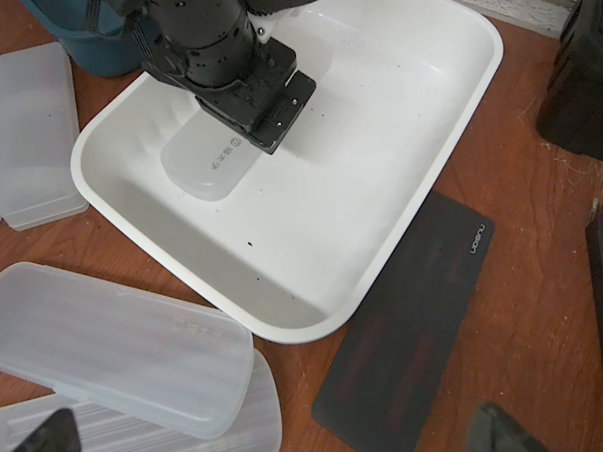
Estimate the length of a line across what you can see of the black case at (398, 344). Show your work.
Actual size ≈ 19.5 cm
Opposite edges: (355, 450), (458, 202)
Apparent size = √((458 - 355)² + (450 - 202)²) = 269 px
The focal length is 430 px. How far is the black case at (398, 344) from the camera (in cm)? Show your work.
Depth = focal length · actual size / apparent size = 430 · 19.5 / 269 = 31.2 cm
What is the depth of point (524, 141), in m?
0.420
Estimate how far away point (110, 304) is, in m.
0.323
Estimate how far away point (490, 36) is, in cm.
38.9
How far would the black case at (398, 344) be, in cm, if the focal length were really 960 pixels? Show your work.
Depth = focal length · actual size / apparent size = 960 · 19.5 / 269 = 69.6 cm
